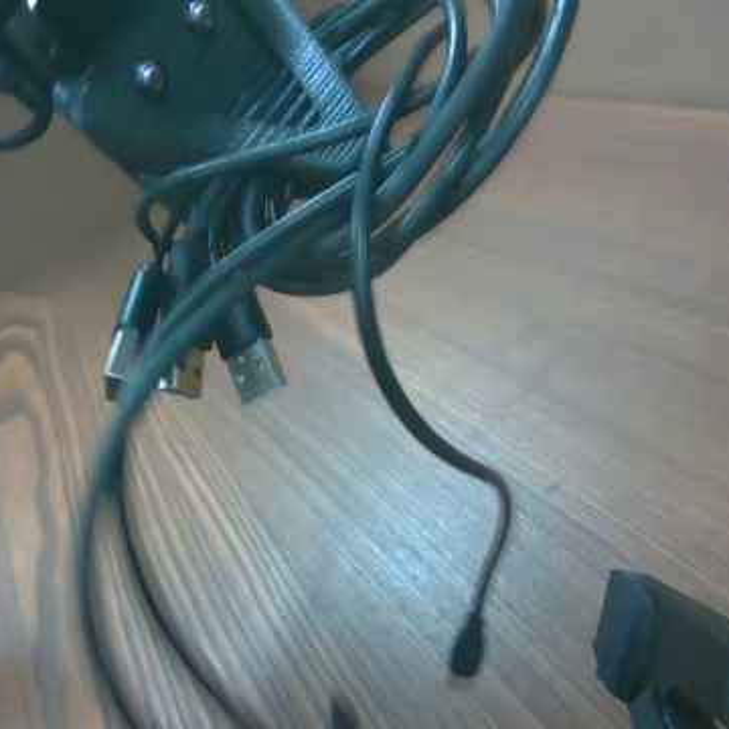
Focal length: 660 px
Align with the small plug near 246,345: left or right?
left

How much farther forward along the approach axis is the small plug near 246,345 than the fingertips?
6.9cm

